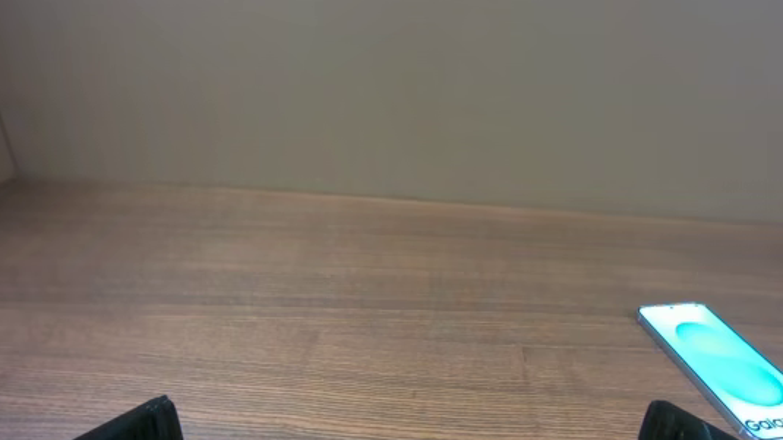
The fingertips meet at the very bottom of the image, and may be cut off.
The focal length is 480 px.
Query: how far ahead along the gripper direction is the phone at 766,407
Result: Approximately 18 cm.
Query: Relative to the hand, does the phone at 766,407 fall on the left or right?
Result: Right.
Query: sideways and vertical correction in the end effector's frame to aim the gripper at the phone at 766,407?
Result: 24 cm right, then 17 cm down.
